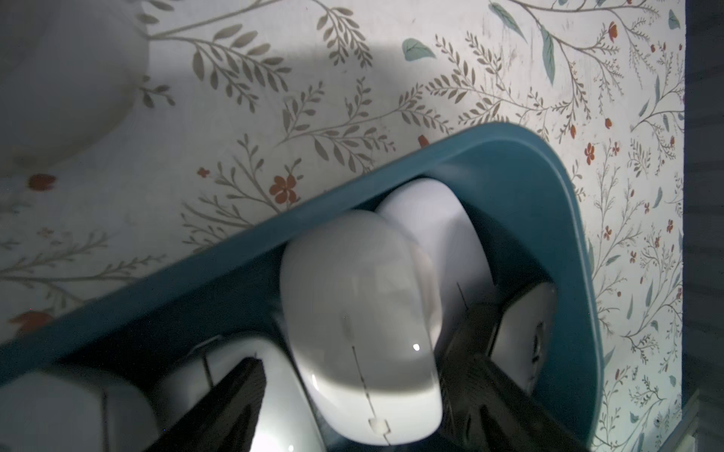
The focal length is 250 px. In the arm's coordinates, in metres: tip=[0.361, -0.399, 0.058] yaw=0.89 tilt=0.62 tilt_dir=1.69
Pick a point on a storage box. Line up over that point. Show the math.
Storage box: at (568, 219)
Going straight down, the gripper lands at: (361, 368)
Error right in the image ≈ 0.084 m
Error up in the image ≈ 0.052 m
Image right, in the arm's axes = (cos(yaw), sin(yaw)) = (cos(0.89), sin(0.89)) = (0.629, 0.777)
Image up, in the arm's axes = (-sin(yaw), cos(yaw)) = (-0.777, 0.629)
Move = error right × image right + error up × image up = 0.084 × (0.629, 0.777) + 0.052 × (-0.777, 0.629) = (0.012, 0.098) m
Goal = tip + move = (0.361, -0.399) + (0.012, 0.098) = (0.373, -0.301) m
Distance to move = √(0.012² + 0.098²) = 0.099 m
Lined up already (within 0.02 m)? 0.099 ≥ 0.02, so no
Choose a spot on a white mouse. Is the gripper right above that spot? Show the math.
White mouse: at (360, 305)
Going straight down, the gripper lands at: (361, 368)
Error right in the image ≈ 0.000 m
Error up in the image ≈ 0.023 m
Image right, in the arm's axes = (cos(yaw), sin(yaw)) = (cos(0.89), sin(0.89)) = (0.629, 0.777)
Image up, in the arm's axes = (-sin(yaw), cos(yaw)) = (-0.777, 0.629)
Move = error right × image right + error up × image up = 0.000 × (0.629, 0.777) + 0.023 × (-0.777, 0.629) = (-0.018, 0.014) m
Goal = tip + move = (0.361, -0.399) + (-0.018, 0.014) = (0.343, -0.385) m
Distance to move = √((-0.018)² + 0.014²) = 0.023 m
Lined up (within 0.02 m)? 0.023 ≥ 0.02, so no
